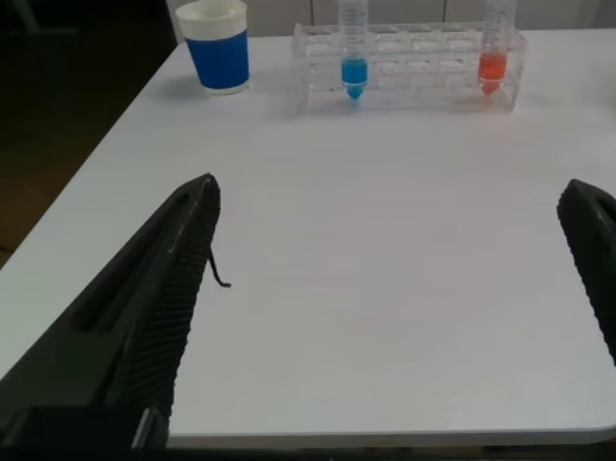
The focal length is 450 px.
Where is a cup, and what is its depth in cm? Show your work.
Position in the image: (220, 46)
Opposite edges: (188, 47), (246, 45)
Span in the image = sqrt((246 - 188)^2 + (47 - 45)^2) = 58 px
Real span ≈ 6.3 cm
Depth = focal length * real span / span in the image = 450 * 6.3 / 58 = 48.9 cm
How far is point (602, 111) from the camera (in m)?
0.487
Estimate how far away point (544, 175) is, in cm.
40.1
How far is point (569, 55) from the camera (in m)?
0.601
